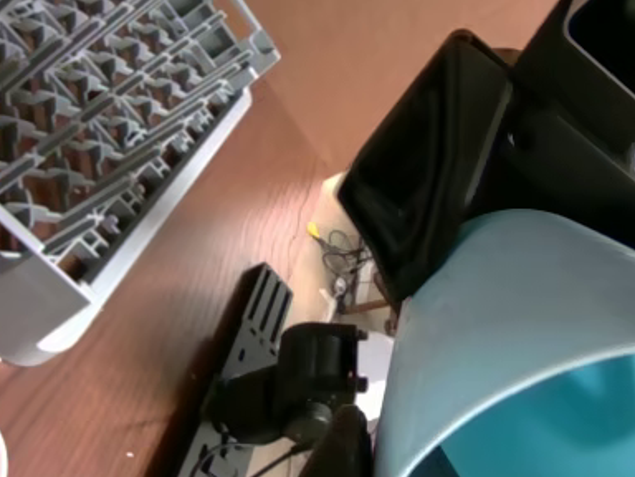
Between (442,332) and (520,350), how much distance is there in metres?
0.020

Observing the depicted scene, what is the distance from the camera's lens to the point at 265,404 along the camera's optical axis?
466 mm

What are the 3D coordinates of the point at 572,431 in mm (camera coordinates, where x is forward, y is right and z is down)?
(117, 59, 45)

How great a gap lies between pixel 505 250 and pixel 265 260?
2.037 ft

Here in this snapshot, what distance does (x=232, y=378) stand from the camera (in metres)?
0.543

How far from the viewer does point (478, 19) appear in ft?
2.592

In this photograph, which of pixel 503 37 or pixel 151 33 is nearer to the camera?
pixel 151 33

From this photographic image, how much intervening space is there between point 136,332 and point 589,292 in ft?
1.574

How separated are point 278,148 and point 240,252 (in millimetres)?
249

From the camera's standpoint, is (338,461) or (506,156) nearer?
(338,461)

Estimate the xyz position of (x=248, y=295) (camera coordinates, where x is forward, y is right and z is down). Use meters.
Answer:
(0.658, -0.080, 0.069)

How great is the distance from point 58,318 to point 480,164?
1.056 feet

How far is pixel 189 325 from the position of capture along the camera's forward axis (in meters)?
0.560

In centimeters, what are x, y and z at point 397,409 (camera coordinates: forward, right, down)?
(7.5, 1.2, 2.4)

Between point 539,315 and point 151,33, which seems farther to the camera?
point 151,33

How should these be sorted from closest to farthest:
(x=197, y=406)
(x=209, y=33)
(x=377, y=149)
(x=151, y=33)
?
(x=377, y=149), (x=197, y=406), (x=151, y=33), (x=209, y=33)

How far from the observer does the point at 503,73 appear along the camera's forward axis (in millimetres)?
154

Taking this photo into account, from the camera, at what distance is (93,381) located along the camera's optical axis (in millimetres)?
450

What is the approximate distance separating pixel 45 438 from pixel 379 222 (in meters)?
0.358

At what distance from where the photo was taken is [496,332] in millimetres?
74

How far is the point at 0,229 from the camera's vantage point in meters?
0.357

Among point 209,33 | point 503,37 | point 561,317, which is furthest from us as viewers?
point 503,37

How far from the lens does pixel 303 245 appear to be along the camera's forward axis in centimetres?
81.4
